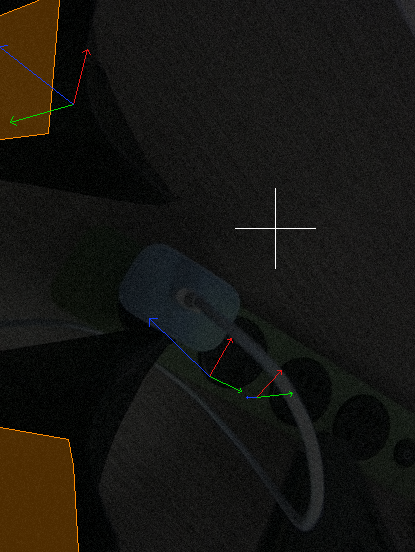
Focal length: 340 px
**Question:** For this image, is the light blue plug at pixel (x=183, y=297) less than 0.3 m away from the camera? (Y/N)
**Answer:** Y

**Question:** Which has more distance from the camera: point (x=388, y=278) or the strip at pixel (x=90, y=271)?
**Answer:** point (x=388, y=278)

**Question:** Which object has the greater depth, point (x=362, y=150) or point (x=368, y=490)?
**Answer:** point (x=362, y=150)

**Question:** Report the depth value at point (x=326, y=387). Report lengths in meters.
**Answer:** 0.182 m

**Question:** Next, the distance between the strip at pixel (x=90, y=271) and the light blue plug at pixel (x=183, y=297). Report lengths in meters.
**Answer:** 0.061 m

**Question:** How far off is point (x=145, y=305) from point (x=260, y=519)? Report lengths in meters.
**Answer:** 0.182 m

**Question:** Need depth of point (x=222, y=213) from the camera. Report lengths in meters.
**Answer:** 0.196 m

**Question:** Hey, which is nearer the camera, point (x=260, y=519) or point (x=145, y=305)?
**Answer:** point (x=145, y=305)

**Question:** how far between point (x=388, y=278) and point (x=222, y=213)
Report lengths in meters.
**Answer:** 0.118 m

